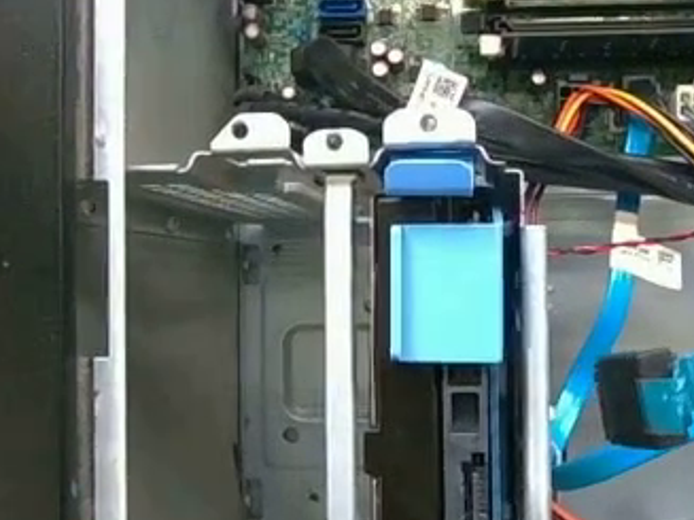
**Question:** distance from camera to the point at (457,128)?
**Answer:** 6.1 inches

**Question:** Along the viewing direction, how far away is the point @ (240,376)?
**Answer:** 12.6 inches

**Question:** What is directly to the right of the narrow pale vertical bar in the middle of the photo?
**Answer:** A dark unit with blue plastic parts is directly to its right.

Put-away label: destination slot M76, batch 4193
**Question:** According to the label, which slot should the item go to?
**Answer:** Slot M76

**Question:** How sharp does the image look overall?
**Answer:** It looks somewhat soft and low in resolution, with fine details blurred.

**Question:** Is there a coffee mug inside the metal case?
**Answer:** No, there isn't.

